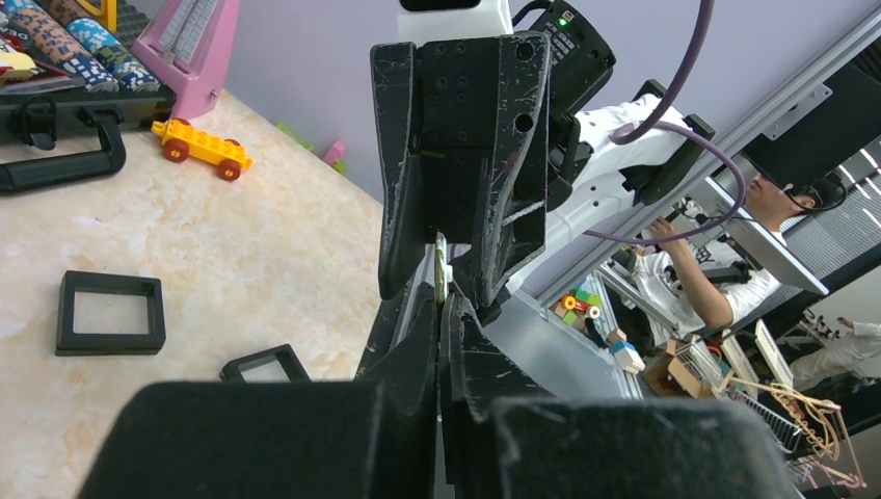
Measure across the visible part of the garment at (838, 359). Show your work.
Real size ≈ 32.6 cm
Edge pixels: (830, 342), (845, 371)
Size in the image = √((845 − 830)² + (371 − 342)²) = 33 px
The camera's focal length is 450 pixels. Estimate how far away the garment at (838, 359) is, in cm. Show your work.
Distance from the camera = focal length × real size ÷ size in the image = 450 × 32.6 ÷ 33 = 444.5 cm
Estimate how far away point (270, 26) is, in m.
0.744
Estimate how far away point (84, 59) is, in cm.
46.7
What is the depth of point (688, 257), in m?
1.366
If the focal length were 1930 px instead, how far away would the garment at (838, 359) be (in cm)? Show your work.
Distance from the camera = focal length × real size ÷ size in the image = 1930 × 32.6 ÷ 33 = 1906.6 cm
